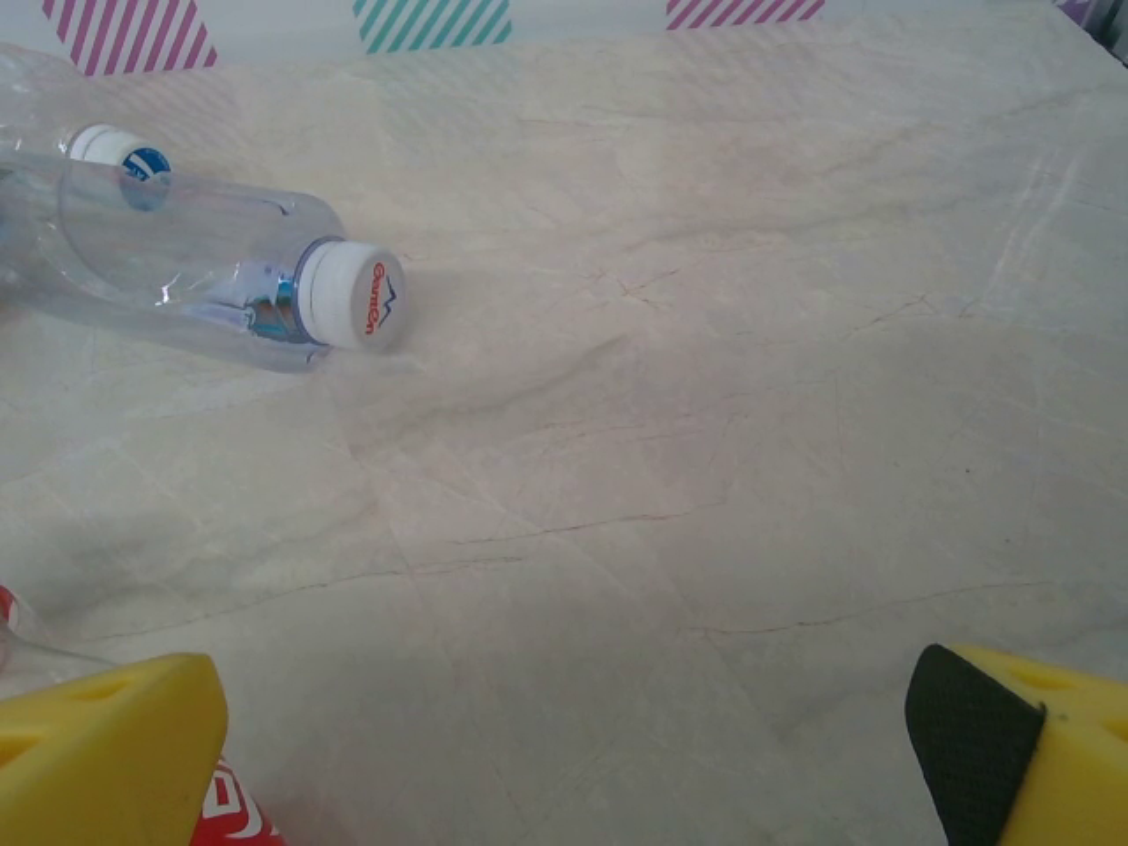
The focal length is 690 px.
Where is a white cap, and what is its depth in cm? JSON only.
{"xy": [349, 295], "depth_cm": 19.5}
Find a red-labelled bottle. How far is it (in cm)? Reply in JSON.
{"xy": [233, 806], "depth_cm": 13.1}
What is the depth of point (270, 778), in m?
0.15
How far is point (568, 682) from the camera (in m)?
0.16
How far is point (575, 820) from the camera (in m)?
0.14
